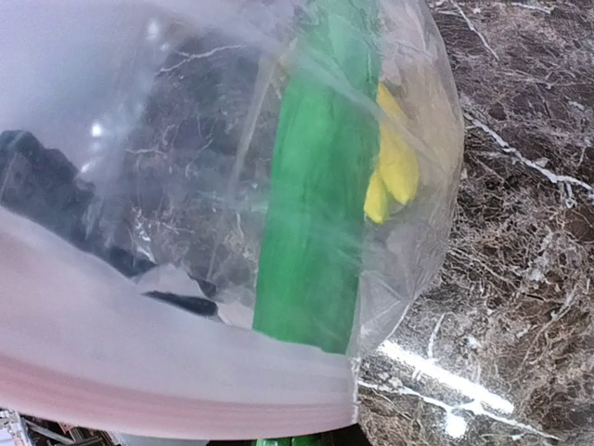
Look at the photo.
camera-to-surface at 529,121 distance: 8 inches.
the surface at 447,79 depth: 10 inches.
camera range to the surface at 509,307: 9 inches.
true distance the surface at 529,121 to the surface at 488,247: 5 inches.
